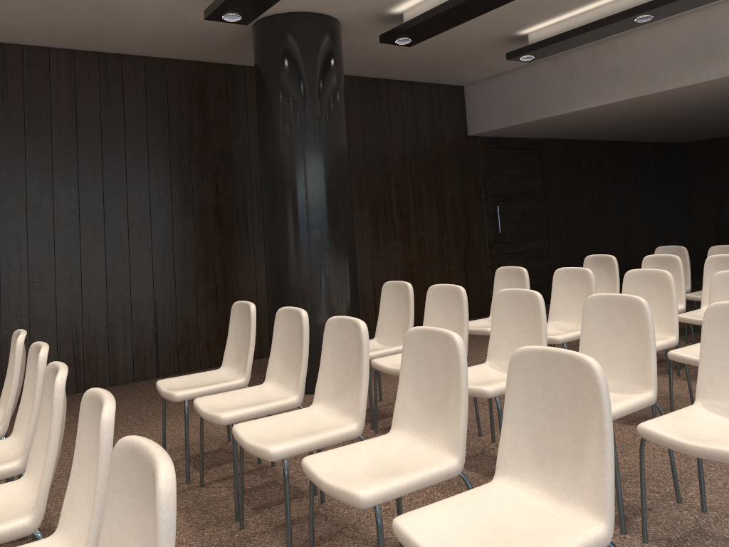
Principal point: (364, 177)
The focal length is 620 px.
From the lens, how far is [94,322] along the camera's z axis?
18.8ft

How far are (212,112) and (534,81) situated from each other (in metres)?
3.84

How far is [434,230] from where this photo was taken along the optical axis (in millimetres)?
8076

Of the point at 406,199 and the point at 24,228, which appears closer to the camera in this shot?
the point at 24,228

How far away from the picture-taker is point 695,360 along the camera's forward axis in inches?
137

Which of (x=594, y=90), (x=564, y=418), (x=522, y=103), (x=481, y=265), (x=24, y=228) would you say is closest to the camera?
(x=564, y=418)

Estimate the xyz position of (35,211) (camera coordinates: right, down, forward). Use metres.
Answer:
(-2.92, 0.30, 5.55)

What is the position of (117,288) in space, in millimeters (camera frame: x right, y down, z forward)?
(-2325, 1049, 5864)

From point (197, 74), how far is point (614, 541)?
5490mm

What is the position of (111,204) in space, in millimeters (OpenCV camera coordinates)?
(-2399, 262, 5914)

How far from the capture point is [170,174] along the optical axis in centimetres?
625

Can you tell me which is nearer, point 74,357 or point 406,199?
point 74,357

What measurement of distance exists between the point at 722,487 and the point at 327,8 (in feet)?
13.7

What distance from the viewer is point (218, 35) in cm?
576

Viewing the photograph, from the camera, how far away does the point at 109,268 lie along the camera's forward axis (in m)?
5.84

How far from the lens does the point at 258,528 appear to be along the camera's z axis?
280 cm

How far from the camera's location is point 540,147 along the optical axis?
937 centimetres

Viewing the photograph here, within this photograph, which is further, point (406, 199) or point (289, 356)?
point (406, 199)

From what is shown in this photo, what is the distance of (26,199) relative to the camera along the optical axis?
5524 millimetres

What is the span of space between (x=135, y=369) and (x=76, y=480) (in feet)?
14.3

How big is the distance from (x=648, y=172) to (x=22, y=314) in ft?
31.9

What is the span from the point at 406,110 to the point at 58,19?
425 cm

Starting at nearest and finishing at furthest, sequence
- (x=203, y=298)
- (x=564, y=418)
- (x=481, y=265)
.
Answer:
1. (x=564, y=418)
2. (x=203, y=298)
3. (x=481, y=265)
